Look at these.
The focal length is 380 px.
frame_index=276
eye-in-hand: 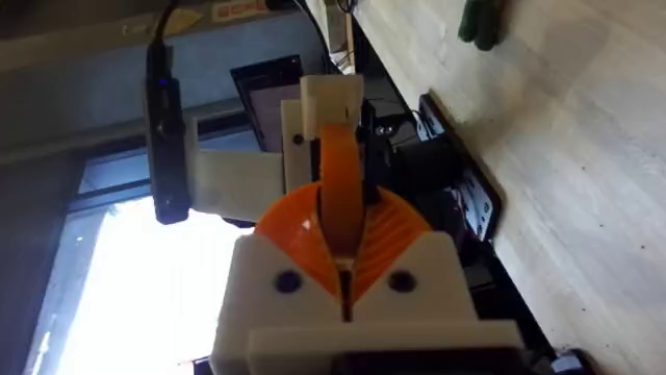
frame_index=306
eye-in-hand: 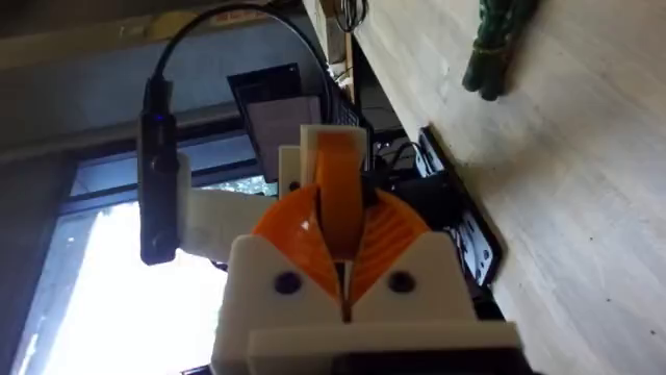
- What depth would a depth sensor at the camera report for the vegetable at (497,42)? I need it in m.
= 0.28
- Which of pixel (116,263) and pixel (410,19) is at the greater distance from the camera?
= pixel (116,263)
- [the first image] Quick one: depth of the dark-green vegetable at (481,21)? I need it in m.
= 0.31
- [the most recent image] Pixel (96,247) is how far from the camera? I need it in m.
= 2.82
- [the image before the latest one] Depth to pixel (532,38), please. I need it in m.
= 0.29
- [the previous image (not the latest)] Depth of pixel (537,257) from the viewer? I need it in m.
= 0.34
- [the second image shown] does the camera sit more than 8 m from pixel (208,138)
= no
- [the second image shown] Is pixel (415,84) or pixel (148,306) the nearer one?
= pixel (415,84)
